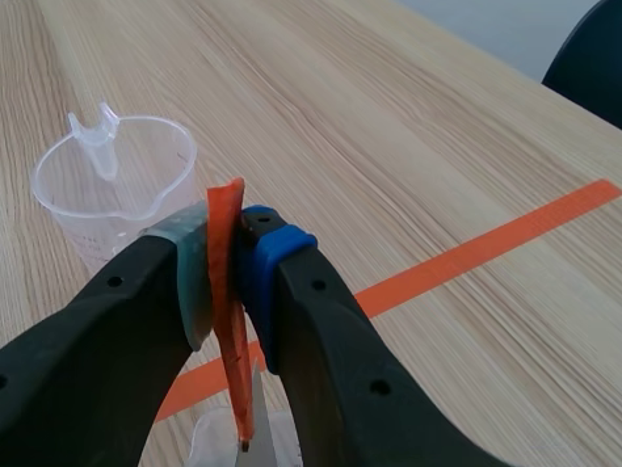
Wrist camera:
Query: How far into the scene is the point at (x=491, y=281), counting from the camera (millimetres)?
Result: Depth: 331 mm.
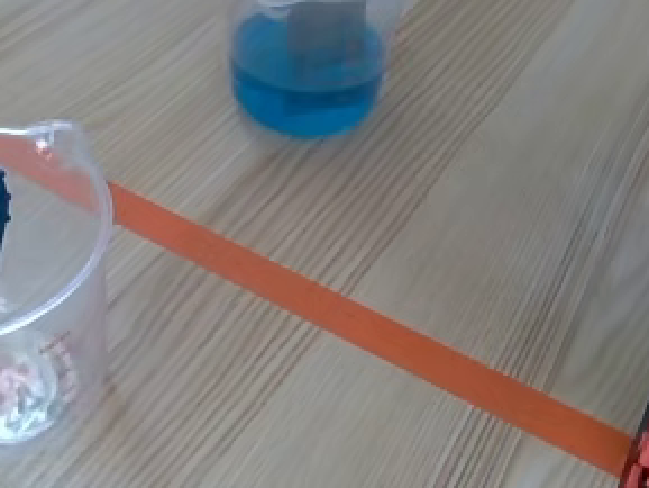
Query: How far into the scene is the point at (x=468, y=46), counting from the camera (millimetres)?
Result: Depth: 515 mm.
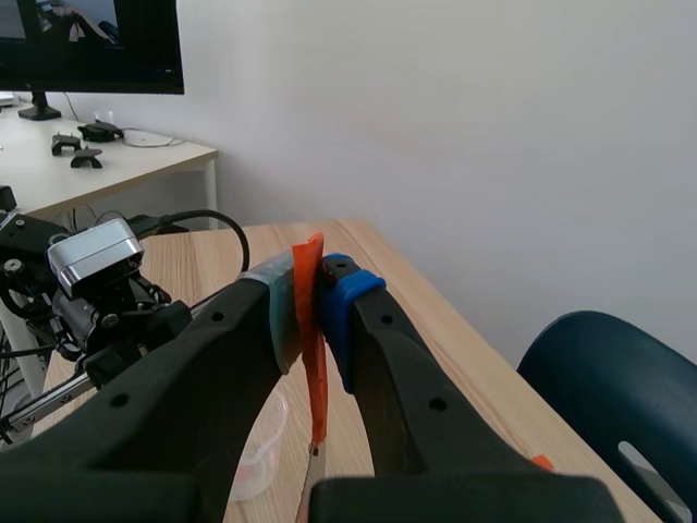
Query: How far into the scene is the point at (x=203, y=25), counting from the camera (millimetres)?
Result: Depth: 1176 mm.
